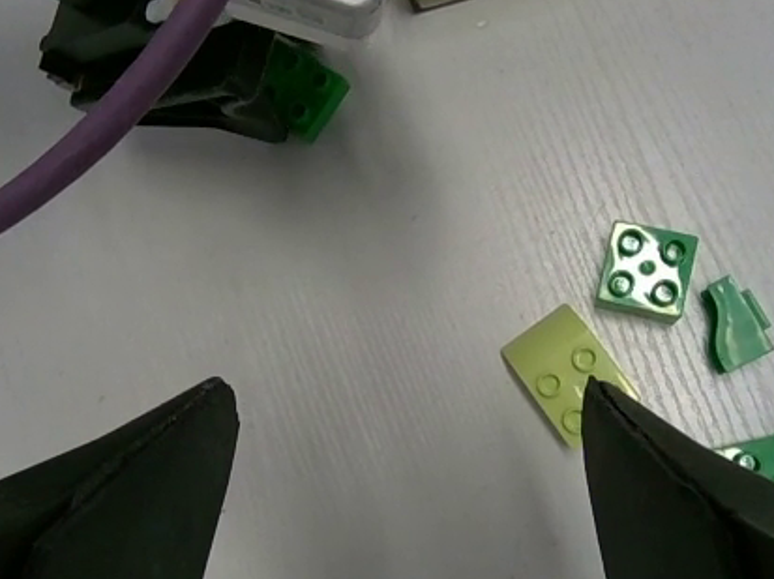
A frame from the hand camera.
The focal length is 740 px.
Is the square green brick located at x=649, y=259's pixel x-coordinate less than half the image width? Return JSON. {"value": "no"}
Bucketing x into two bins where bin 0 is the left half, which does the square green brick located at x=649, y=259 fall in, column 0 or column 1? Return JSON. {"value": "column 1"}
